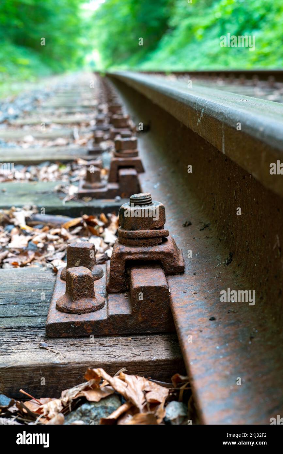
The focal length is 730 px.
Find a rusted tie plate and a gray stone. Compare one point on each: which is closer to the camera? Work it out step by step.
Rusted tie plate: pixel (122, 279), depth ≈ 67.7 cm
Gray stone: pixel (94, 411), depth ≈ 58.7 cm
Comparison: 58.7 < 67.7
Closer: gray stone
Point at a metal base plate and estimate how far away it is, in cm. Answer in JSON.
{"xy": [102, 317], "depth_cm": 64.3}
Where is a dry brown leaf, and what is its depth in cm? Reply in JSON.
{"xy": [132, 387], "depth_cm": 59.4}
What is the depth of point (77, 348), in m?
0.63
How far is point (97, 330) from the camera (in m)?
0.64
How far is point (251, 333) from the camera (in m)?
0.55
